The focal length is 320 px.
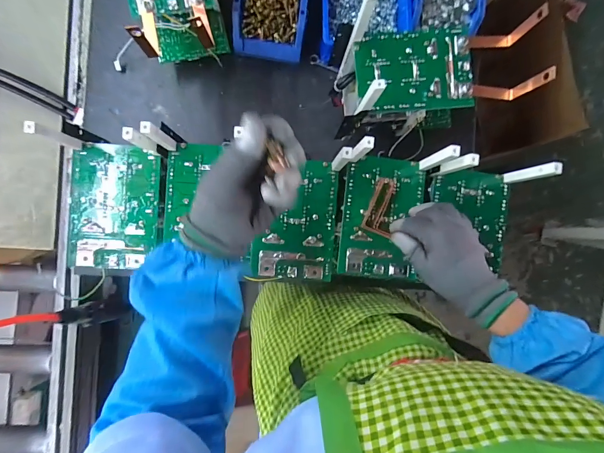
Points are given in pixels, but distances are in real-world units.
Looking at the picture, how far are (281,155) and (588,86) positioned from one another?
1592mm

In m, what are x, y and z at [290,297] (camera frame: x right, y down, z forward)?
(-0.021, 0.132, 0.599)

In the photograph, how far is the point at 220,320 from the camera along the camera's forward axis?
316 millimetres

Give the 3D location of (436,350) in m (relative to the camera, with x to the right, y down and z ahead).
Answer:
(0.160, 0.148, 0.382)

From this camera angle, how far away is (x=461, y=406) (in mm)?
206

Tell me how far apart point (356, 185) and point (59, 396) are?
0.621 meters

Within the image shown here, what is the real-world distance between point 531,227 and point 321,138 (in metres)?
1.131

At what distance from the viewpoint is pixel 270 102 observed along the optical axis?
57.6cm

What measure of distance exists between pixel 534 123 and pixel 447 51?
0.824 m

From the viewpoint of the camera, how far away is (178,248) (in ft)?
0.991

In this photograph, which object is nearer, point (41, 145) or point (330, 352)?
point (330, 352)

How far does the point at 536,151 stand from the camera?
1.353 metres

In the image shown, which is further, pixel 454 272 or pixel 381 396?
pixel 454 272

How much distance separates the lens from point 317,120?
0.565 metres

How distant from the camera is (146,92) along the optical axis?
556mm

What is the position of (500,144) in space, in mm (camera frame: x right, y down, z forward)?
(709, -295, 1149)

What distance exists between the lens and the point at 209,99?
0.574m

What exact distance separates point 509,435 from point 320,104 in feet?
1.703

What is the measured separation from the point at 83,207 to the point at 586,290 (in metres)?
1.786

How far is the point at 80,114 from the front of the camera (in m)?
0.562

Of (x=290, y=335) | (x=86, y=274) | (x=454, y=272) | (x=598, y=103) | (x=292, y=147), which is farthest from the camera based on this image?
(x=598, y=103)

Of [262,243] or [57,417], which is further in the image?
[57,417]

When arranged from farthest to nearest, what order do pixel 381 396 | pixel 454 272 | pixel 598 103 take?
pixel 598 103, pixel 454 272, pixel 381 396
